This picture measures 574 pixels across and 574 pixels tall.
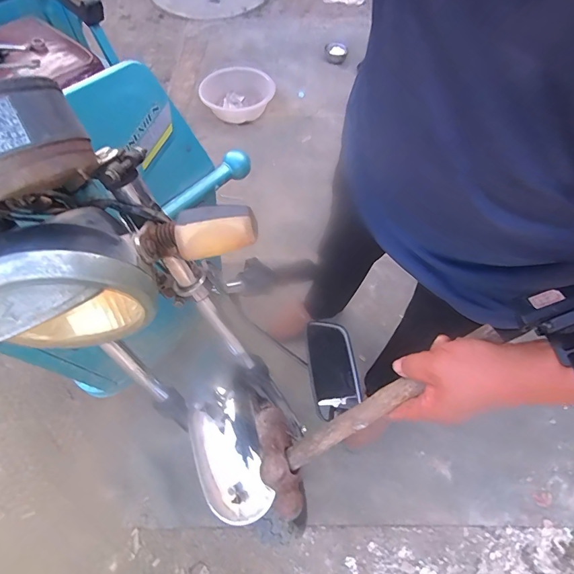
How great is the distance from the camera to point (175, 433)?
1.025m

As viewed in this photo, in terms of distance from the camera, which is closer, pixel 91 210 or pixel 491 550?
pixel 91 210

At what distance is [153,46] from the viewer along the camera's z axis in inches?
76.41

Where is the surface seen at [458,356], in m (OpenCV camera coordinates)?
(0.156, 0.063, 0.347)

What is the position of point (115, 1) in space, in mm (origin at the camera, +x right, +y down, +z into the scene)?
(-967, -1610, 2147)

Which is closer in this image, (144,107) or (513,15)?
(513,15)

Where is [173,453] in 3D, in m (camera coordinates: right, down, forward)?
(-0.297, 0.437, 1.001)

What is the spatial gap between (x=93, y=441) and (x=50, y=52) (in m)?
0.970

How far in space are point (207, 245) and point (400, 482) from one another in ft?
2.891

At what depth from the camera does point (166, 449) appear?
1007mm

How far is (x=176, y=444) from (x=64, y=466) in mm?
304

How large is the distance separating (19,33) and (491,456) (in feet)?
5.099

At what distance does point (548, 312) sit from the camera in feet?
1.103

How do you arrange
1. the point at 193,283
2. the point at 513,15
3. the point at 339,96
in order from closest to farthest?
1. the point at 513,15
2. the point at 193,283
3. the point at 339,96

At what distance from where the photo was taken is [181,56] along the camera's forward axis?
1.918 m

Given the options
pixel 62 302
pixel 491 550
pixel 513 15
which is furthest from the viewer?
pixel 491 550

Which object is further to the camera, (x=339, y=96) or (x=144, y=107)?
(x=339, y=96)

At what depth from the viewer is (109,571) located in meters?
0.890

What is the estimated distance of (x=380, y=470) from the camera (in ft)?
3.333

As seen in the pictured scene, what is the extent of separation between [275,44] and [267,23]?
18.9cm

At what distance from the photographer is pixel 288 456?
17.79 inches

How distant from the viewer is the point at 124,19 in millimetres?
2040

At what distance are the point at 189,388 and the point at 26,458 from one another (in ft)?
2.137
